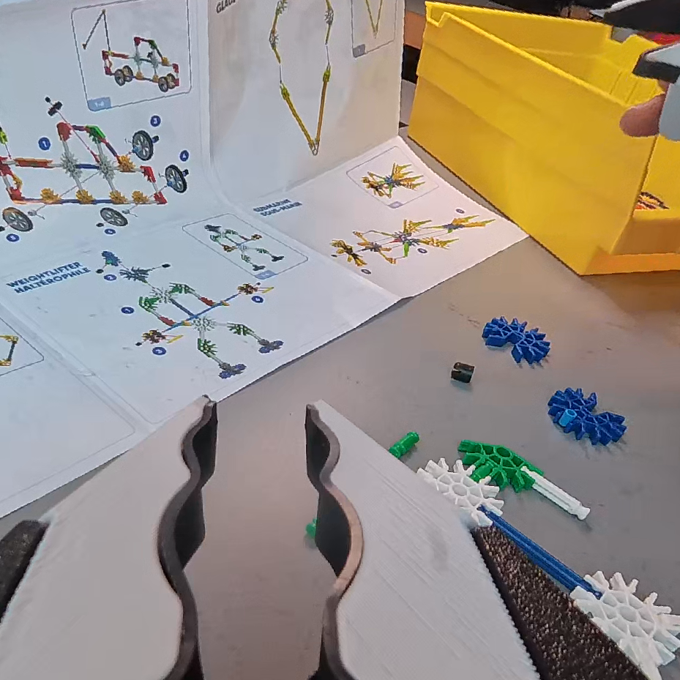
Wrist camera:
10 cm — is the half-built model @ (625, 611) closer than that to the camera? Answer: no
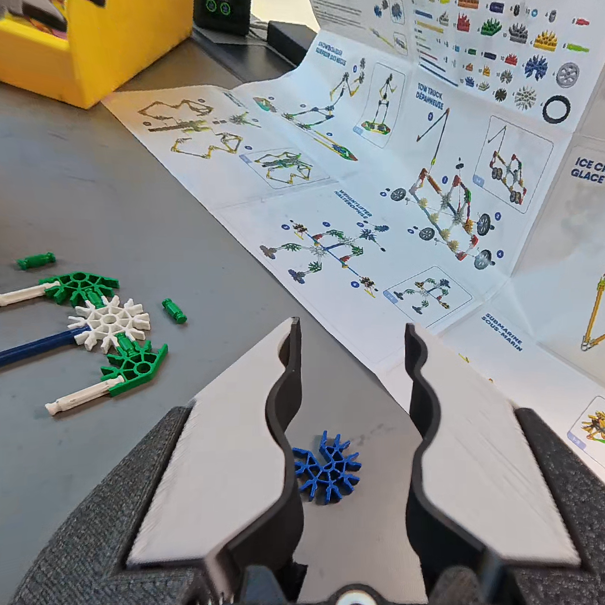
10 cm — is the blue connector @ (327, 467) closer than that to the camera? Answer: no
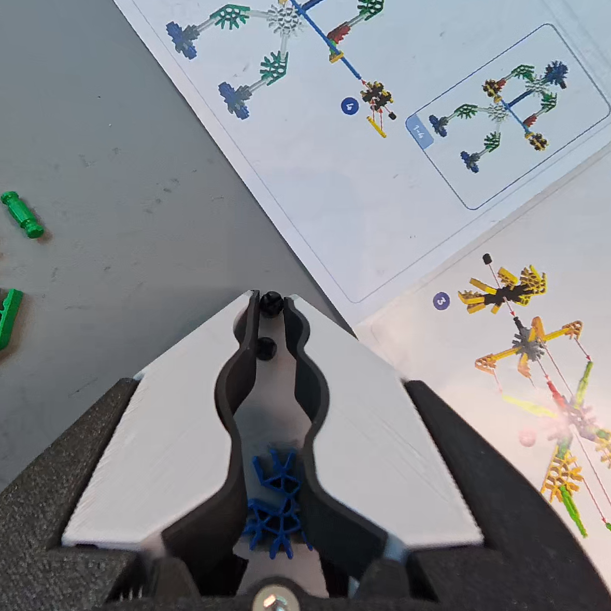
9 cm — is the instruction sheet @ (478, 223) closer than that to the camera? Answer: no
